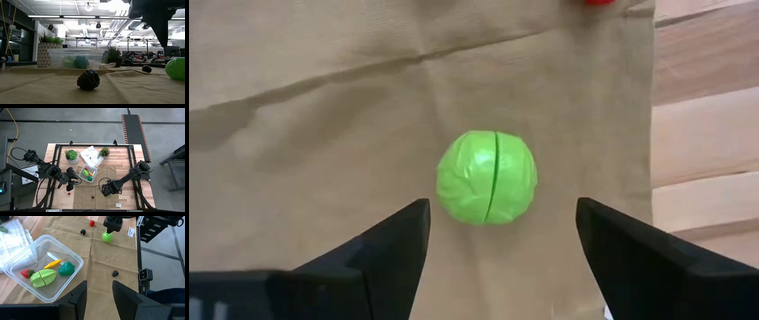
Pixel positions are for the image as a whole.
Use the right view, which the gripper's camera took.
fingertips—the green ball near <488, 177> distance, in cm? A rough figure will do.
2

